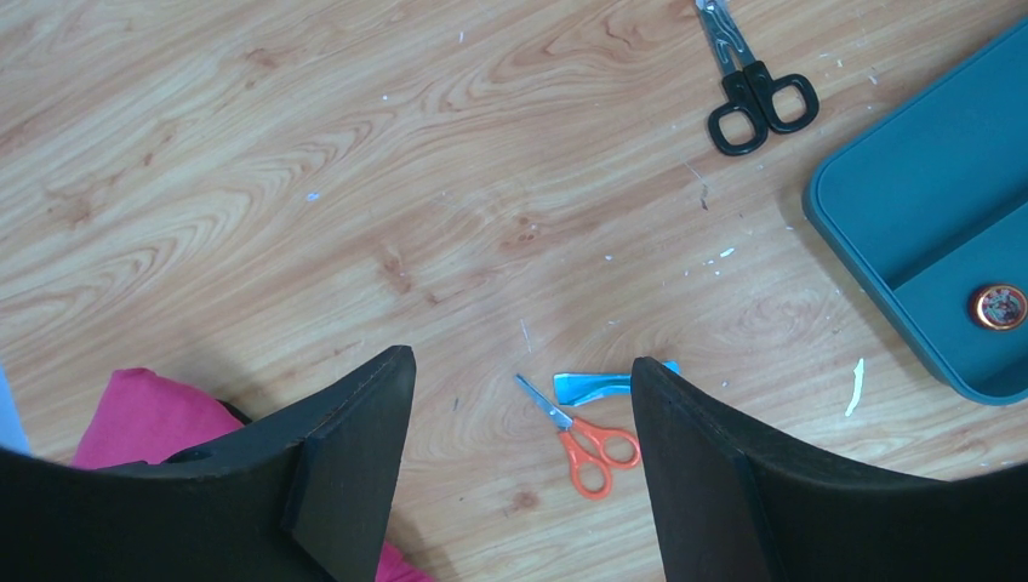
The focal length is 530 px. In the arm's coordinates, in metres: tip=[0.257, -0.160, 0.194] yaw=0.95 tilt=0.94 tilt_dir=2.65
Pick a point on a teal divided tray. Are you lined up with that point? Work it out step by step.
Teal divided tray: pixel (915, 200)
Going straight down, the gripper lands at: (573, 344)
Error right in the picture ≈ 0.196 m
Error up in the picture ≈ 0.087 m
Picture right, in the arm's axes = (cos(yaw), sin(yaw)) = (cos(0.95), sin(0.95)) = (0.582, 0.813)
Picture up, in the arm's axes = (-sin(yaw), cos(yaw)) = (-0.813, 0.582)
Move = error right × picture right + error up × picture up = 0.196 × (0.582, 0.813) + 0.087 × (-0.813, 0.582) = (0.043, 0.210) m
Target = tip + move = (0.257, -0.160) + (0.043, 0.210) = (0.300, 0.050) m
Length of the move = √(0.043² + 0.210²) = 0.214 m
Lined up (within 0.02 m)? 0.214 ≥ 0.02, so no
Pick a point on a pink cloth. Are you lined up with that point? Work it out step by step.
Pink cloth: pixel (159, 417)
Going straight down, the gripper lands at: (573, 344)
Error right in the picture ≈ -0.243 m
Error up in the picture ≈ -0.049 m
Picture right, in the arm's axes = (cos(yaw), sin(yaw)) = (cos(0.95), sin(0.95)) = (0.582, 0.813)
Picture up, in the arm's axes = (-sin(yaw), cos(yaw)) = (-0.813, 0.582)
Move = error right × picture right + error up × picture up = -0.243 × (0.582, 0.813) + (-0.049) × (-0.813, 0.582) = (-0.102, -0.226) m
Target = tip + move = (0.257, -0.160) + (-0.102, -0.226) = (0.155, -0.386) m
Length of the move = √((-0.102)² + (-0.226)²) = 0.248 m
Lined up (within 0.02 m)? 0.248 ≥ 0.02, so no
